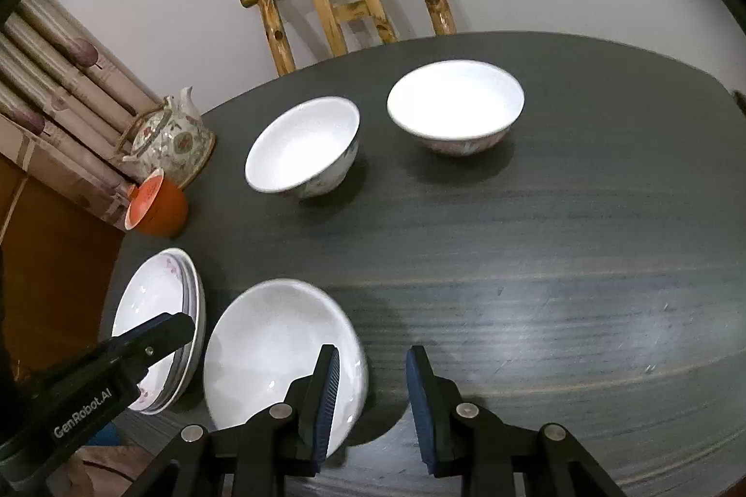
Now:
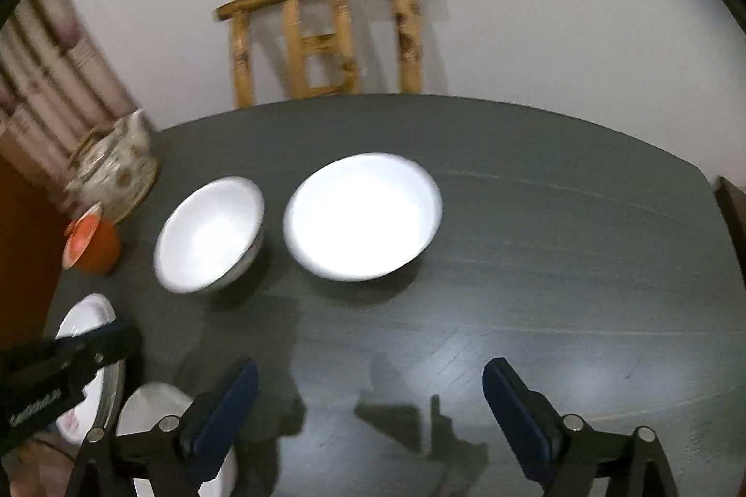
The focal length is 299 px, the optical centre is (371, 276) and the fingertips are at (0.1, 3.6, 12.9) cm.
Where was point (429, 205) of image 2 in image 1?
[512, 89]
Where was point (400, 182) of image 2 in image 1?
[480, 76]
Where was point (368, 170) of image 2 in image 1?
[447, 72]
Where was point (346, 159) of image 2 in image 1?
[423, 67]
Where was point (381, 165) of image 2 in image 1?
[460, 67]
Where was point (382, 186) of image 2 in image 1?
[465, 81]
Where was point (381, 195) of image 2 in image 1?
[465, 91]
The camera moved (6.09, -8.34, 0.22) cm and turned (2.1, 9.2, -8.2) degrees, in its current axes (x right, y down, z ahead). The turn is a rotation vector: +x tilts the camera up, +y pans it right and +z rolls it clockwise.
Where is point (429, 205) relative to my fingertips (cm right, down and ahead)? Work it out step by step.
Match in image 1: (512, 89)
Lens distortion: too large to triangulate
Estimated depth ~ 21.8 cm
Right of the camera ~ 4.4 cm
Down from the camera ~ -5.4 cm
From the fingertips = (right, down, depth) - fingertips = (4.4, -5.4, 21.8) - (0.1, 3.6, 12.9) = (4.3, -9.0, 8.9) cm
Is that point where the fingertips would close? no
